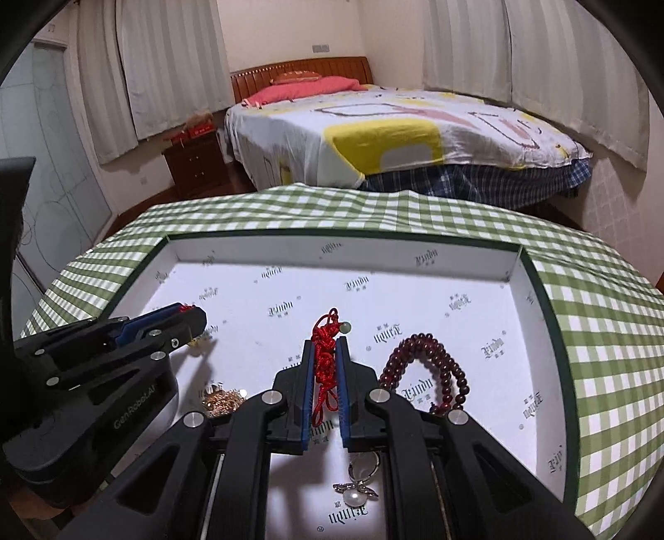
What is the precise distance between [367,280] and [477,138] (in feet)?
1.53

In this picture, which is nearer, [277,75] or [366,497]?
[366,497]

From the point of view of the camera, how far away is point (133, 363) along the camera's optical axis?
7.7 centimetres

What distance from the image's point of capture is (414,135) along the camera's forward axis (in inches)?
13.76

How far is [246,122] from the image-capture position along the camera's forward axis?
0.94 metres

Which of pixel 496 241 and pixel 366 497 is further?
pixel 496 241

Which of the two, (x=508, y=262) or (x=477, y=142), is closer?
(x=508, y=262)

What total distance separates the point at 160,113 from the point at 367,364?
7.899 ft

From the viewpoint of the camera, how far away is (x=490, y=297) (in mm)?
160

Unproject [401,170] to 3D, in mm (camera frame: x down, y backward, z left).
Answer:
(-194, -382, -132)

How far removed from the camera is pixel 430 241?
169 mm

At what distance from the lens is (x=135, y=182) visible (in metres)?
1.76

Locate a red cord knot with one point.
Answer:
(323, 357)

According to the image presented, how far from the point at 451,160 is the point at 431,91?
1.68m

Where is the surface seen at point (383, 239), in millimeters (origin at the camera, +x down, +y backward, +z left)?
(-33, -178, -44)

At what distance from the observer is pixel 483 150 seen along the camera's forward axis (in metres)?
0.41

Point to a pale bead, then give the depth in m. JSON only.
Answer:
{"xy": [344, 328], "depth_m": 0.133}

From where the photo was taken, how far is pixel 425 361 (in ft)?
0.45

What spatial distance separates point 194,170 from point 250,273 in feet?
6.51
